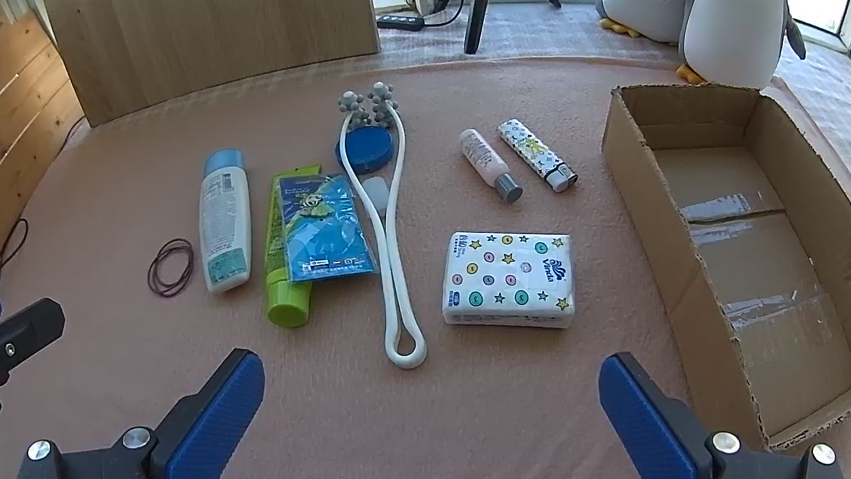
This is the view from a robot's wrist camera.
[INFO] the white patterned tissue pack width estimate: 7.4 cm
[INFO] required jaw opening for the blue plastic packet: 5.4 cm
